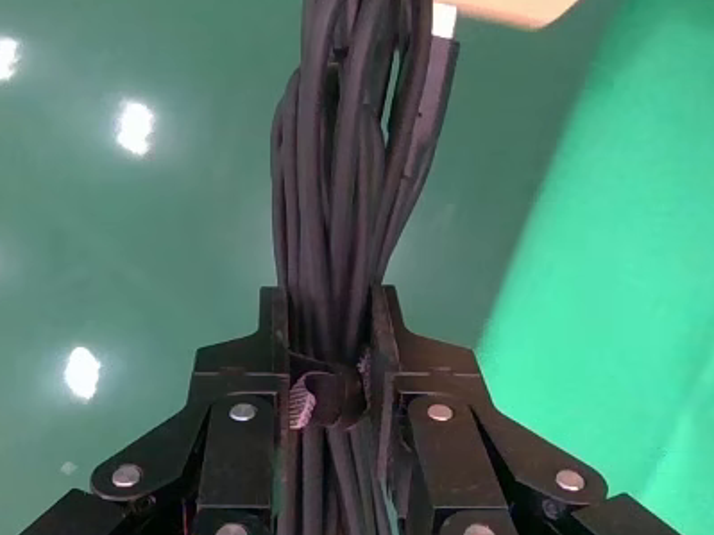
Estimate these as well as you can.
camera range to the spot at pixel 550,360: 44.5 centimetres
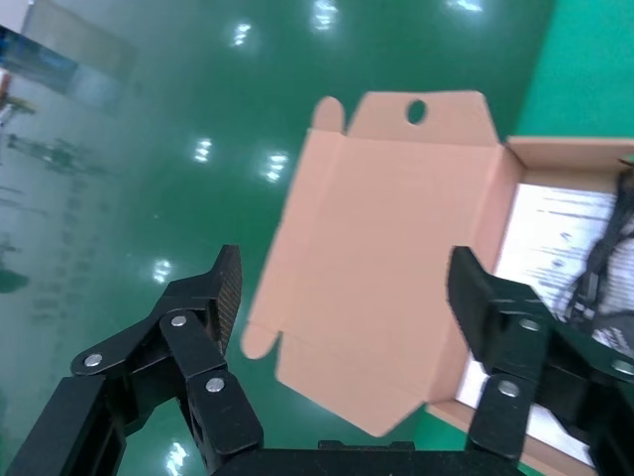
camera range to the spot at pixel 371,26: 51.0 centimetres
